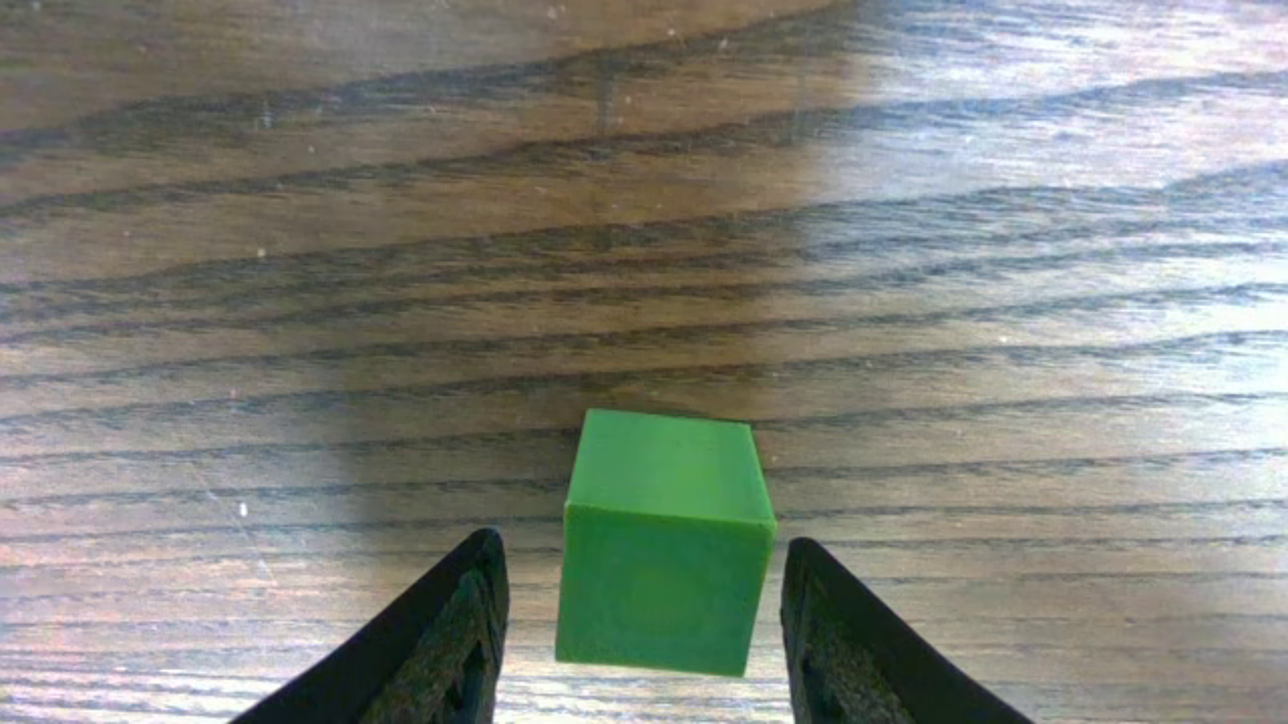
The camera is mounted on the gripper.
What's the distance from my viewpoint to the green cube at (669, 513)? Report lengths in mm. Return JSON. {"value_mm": 80}
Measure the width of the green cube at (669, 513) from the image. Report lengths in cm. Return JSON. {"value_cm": 2.5}
